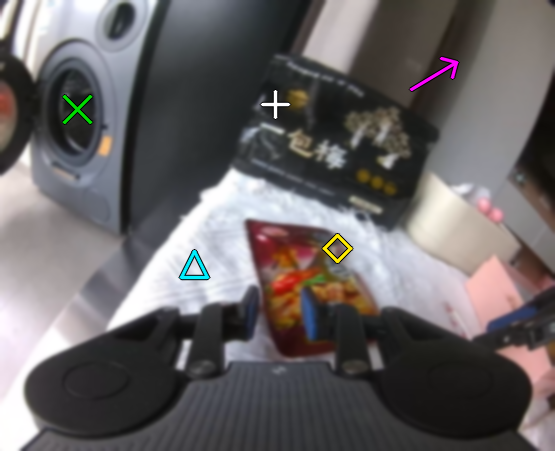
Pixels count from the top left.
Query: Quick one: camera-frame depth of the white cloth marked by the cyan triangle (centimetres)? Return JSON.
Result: {"value_cm": 17}
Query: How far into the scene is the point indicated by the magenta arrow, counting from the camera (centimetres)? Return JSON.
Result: {"value_cm": 76}
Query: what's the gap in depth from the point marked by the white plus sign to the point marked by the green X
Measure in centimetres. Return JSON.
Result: {"value_cm": 36}
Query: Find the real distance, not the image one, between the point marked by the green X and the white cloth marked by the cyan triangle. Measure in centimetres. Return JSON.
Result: {"value_cm": 92}
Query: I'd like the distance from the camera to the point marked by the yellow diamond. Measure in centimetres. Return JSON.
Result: {"value_cm": 23}
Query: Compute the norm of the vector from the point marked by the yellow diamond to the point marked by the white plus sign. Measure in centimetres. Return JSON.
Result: {"value_cm": 18}
